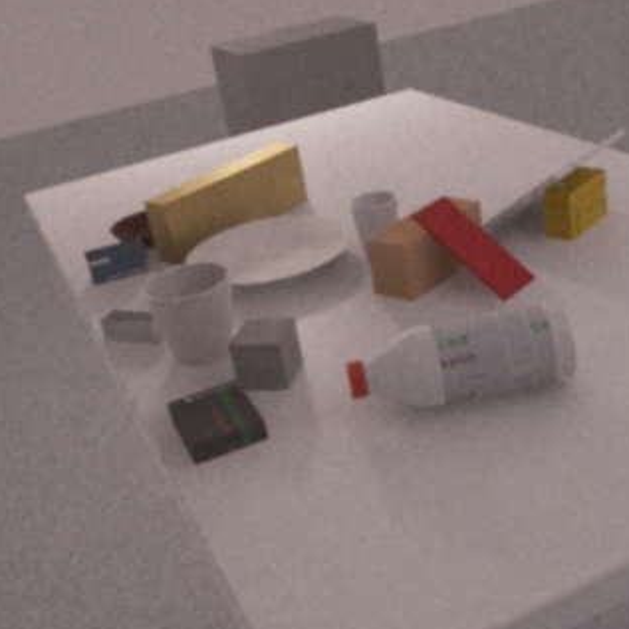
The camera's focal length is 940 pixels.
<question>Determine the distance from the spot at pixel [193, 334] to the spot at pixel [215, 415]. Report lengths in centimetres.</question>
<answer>around 11.9 centimetres</answer>
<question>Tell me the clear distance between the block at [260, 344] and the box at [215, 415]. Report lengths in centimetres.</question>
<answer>around 0.8 centimetres</answer>
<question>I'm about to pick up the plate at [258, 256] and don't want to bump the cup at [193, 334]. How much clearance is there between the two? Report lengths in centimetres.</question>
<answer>around 6.5 centimetres</answer>
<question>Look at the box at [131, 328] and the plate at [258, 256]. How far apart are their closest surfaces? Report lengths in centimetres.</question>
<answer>around 7.1 centimetres</answer>
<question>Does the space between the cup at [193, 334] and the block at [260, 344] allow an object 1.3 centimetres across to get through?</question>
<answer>yes</answer>
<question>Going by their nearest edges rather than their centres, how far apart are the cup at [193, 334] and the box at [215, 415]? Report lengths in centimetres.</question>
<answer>around 7.0 centimetres</answer>
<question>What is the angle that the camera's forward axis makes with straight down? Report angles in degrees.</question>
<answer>around 64°</answer>
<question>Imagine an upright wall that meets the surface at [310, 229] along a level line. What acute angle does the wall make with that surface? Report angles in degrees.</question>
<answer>around 61°</answer>
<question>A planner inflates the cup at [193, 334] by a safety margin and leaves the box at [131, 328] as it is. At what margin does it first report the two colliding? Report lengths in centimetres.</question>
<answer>around 2.8 centimetres</answer>
